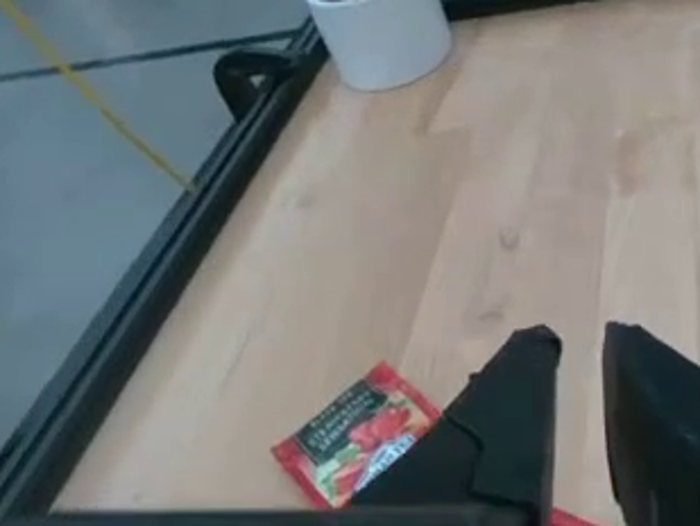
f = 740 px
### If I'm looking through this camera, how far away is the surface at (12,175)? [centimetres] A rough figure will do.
282 centimetres

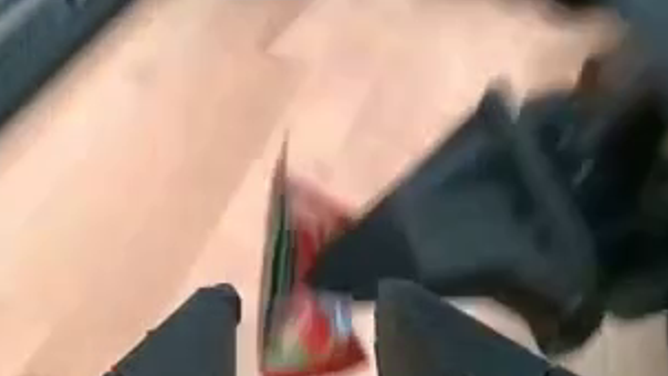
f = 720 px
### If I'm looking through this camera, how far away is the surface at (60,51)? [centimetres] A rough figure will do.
47 centimetres

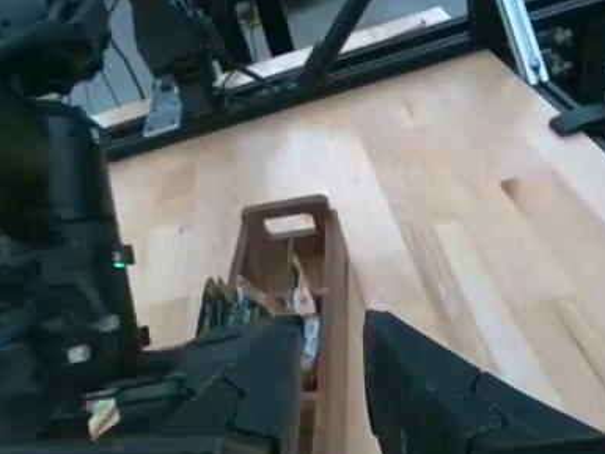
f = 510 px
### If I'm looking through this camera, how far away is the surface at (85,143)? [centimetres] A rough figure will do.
21 centimetres

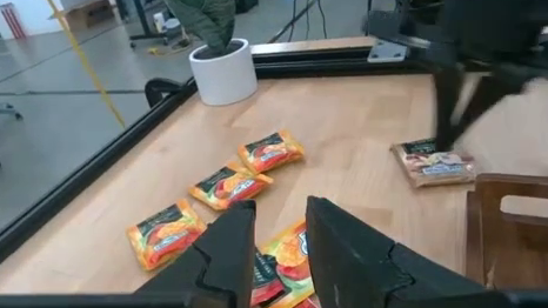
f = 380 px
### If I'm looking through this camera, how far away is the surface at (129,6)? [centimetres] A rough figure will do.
474 centimetres

